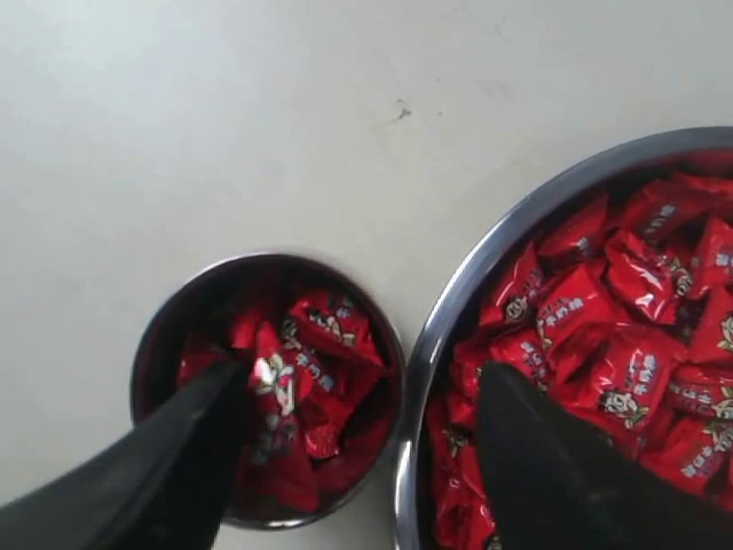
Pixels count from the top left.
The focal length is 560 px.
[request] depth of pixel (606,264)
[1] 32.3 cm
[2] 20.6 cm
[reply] 2
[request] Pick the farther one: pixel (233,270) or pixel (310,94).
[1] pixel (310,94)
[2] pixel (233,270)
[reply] 1
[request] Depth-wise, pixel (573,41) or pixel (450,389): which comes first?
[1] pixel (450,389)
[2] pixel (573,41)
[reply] 1
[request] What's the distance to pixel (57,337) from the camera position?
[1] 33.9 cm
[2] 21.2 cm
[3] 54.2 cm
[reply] 2
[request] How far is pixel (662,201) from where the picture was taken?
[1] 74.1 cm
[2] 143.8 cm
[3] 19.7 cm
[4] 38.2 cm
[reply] 3
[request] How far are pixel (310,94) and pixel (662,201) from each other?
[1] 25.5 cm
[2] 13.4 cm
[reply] 2
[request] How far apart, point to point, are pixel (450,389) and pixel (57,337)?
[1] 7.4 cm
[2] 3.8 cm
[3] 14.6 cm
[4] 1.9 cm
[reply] 3
